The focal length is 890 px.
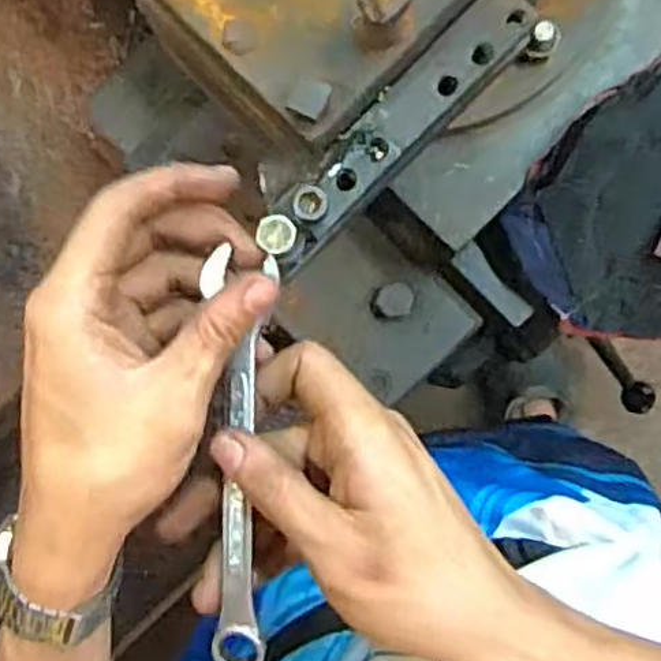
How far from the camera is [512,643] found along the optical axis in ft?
1.028

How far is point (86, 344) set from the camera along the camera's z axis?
0.955ft

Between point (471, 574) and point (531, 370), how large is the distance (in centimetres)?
104.8

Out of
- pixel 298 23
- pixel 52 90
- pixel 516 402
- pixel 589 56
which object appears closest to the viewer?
pixel 298 23

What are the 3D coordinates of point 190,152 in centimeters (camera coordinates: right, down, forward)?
(-9.3, -11.6, 59.1)

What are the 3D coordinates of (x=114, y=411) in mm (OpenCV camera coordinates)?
(-72, 27, 291)

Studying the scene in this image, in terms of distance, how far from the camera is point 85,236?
0.969ft

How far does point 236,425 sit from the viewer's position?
0.329m

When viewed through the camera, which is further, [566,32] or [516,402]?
[516,402]

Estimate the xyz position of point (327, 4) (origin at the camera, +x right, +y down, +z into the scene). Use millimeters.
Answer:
(-2, -124, 354)

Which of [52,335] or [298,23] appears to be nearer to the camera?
[52,335]

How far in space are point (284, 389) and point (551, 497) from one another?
227mm

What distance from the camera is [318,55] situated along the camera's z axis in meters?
0.353

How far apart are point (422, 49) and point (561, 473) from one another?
0.310 meters

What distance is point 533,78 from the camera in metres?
0.504

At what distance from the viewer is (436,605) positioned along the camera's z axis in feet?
0.994

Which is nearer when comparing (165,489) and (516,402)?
(165,489)

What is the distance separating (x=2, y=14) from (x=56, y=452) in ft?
1.783

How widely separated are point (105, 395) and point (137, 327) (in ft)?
0.158

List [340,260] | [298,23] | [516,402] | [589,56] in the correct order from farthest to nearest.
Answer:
[516,402], [340,260], [589,56], [298,23]

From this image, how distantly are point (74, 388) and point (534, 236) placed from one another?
1.085 ft

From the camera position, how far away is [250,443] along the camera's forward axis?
0.321 m

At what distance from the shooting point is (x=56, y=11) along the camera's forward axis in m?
0.704
